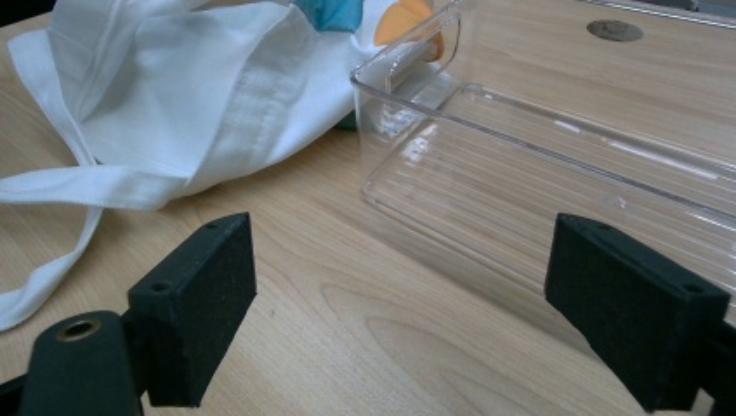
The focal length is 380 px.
Input: Need depth of the bag near 191,113 from the camera. A rough figure will do.
Output: 10 in.
Input: Give the depth of the tray near 558,165 relative to the camera. A rough figure will do.
Output: 5 in.
Input: nearer the camera? the spot at 486,312 or the spot at 417,201
Output: The spot at 486,312.
Input: Is the spot at 703,160 nearer the camera than the spot at 73,333 is? Yes or no?
Output: No.
Input: Guess how far the spot at 61,331 is from the lens. A rough figure will do.
Output: 2 in.
Input: What distance is the spot at 615,212 from the camera at? A rough figure will do.
Output: 5 in.
Input: How far into the scene is the spot at 497,333, counting from the camera? A rough figure will do.
Output: 7 in.
